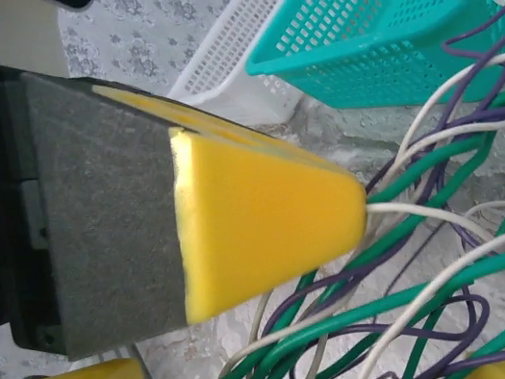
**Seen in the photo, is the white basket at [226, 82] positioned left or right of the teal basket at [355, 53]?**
left

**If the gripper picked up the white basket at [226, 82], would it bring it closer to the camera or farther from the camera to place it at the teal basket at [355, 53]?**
closer

